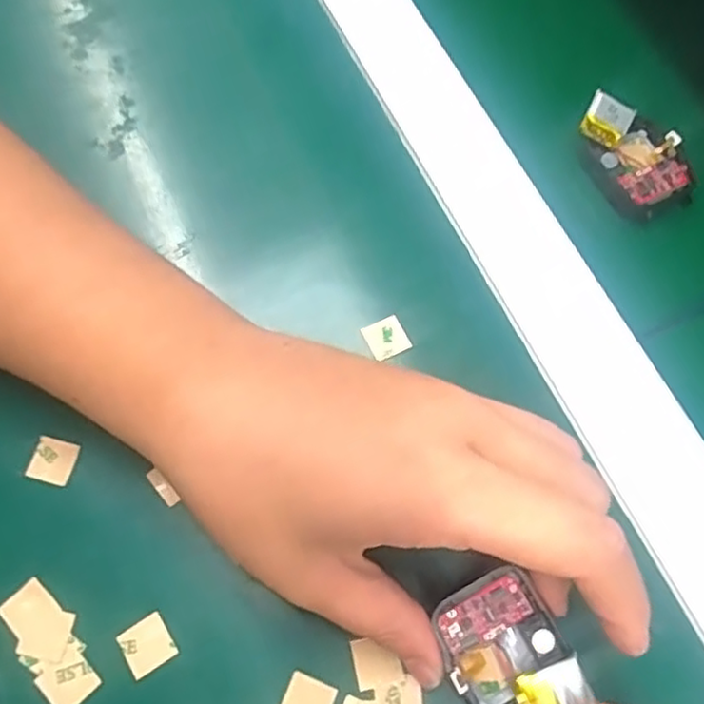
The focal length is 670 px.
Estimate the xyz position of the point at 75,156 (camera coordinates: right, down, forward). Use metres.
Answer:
(-0.119, -0.084, 0.289)

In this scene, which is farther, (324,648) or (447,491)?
(324,648)

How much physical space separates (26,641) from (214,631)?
0.061m

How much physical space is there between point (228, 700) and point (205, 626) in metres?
0.024

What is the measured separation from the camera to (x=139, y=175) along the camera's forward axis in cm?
28.5

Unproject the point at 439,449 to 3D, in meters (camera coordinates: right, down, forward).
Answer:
(0.022, 0.025, 0.172)

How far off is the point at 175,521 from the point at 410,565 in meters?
0.085

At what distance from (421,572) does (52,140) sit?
23.7 centimetres

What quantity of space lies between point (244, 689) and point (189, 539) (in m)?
0.051

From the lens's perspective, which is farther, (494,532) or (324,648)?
(324,648)

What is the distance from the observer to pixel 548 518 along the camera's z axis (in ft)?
0.552

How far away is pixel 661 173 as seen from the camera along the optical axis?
0.951 ft

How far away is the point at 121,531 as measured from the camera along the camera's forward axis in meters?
0.234

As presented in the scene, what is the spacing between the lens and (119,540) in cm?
23.3

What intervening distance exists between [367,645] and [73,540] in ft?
0.351

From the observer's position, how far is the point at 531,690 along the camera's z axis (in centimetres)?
20.6

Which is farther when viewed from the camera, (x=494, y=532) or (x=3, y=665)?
(x=3, y=665)

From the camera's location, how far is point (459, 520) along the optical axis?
16.8 centimetres

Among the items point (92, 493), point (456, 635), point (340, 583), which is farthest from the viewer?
point (92, 493)

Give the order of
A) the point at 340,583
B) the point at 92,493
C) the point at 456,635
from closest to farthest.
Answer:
the point at 340,583, the point at 456,635, the point at 92,493

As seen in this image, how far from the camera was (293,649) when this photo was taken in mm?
221

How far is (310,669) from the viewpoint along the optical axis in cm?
21.9

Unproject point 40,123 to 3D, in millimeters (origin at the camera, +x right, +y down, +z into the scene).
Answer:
(-138, -101, 297)
